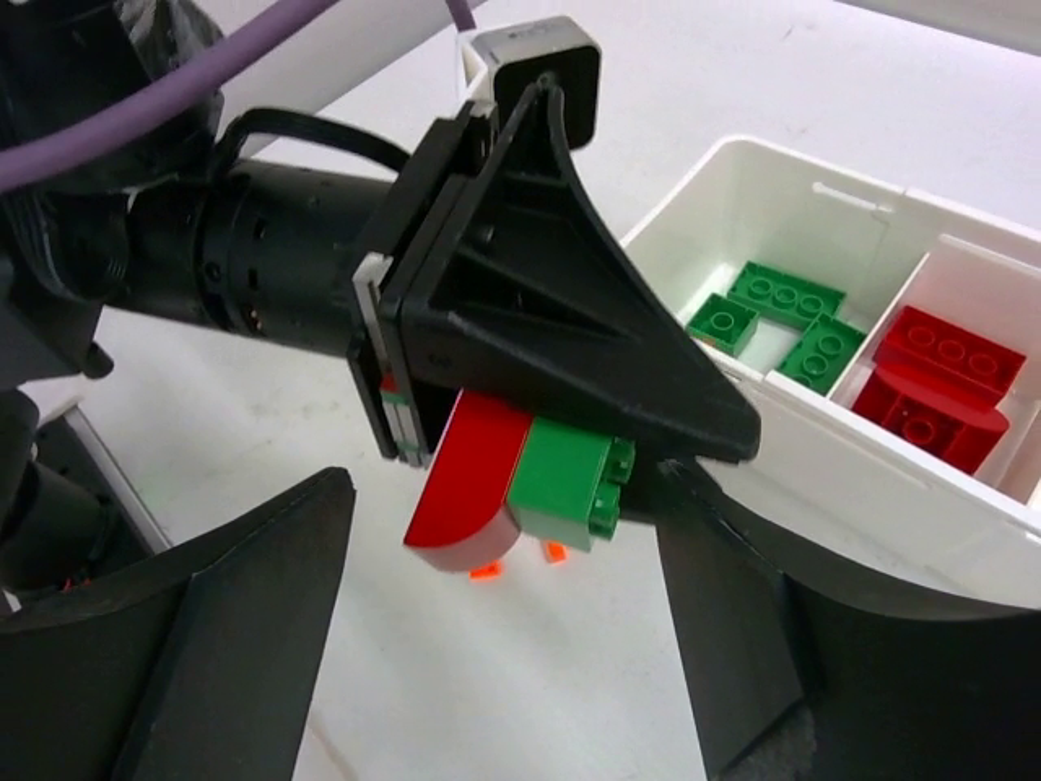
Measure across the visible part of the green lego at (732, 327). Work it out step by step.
Physical size ≈ 3.5 cm
Edges: (698, 309), (751, 337)
Size in pixels = √((751 - 698)² + (337 - 309)²) = 60 px
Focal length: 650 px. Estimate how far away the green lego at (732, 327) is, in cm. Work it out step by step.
Depth = focal length · physical size / size in pixels = 650 · 3.5 / 60 = 37.9 cm
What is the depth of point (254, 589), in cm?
9.7
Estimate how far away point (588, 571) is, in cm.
33.6
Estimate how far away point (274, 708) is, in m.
0.103
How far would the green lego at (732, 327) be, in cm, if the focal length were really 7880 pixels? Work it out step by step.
Depth = focal length · physical size / size in pixels = 7880 · 3.5 / 60 = 459.7 cm
